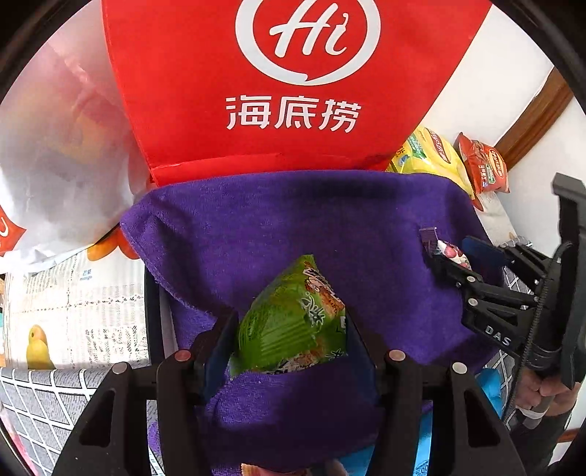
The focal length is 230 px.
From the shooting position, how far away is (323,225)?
0.191 m

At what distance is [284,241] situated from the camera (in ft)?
0.595

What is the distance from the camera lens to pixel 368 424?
120 millimetres

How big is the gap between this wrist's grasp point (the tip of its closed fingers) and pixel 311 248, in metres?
0.067

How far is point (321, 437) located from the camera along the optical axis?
11.4 cm

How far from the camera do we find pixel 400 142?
0.548ft

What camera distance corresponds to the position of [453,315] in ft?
0.567

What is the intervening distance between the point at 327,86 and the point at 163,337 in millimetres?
195

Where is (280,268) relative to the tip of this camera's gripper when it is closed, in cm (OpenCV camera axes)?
(-0.7, -2.4, 4.1)

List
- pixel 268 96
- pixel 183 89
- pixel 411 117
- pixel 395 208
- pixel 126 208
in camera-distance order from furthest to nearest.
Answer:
pixel 395 208 > pixel 126 208 > pixel 411 117 > pixel 268 96 > pixel 183 89

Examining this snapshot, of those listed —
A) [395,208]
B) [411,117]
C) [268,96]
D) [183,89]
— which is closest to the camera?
[183,89]

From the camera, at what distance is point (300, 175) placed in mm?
178

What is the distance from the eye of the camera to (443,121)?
0.272 metres

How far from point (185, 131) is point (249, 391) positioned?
180 millimetres

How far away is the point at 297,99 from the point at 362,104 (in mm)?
48

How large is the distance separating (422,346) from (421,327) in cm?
1.7

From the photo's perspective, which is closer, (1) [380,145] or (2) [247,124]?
(2) [247,124]

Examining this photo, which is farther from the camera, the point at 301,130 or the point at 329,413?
the point at 301,130

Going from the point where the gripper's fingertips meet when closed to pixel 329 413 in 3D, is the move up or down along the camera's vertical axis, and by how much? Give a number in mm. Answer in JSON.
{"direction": "down", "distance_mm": 75}

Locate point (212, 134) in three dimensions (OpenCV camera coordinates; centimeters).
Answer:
(-5.3, -8.3, 13.3)

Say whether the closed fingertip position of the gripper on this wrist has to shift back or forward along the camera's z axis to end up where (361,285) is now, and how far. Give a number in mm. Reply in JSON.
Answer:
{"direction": "forward", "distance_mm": 44}

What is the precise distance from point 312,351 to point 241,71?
15.2cm

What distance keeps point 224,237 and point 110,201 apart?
109mm

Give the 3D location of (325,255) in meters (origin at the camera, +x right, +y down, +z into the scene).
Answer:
(0.029, 0.000, 0.181)

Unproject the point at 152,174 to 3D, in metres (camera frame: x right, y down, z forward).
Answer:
(-0.110, -0.065, 0.147)

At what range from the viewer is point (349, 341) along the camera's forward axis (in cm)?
9.6

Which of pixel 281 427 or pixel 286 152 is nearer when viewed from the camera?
pixel 281 427
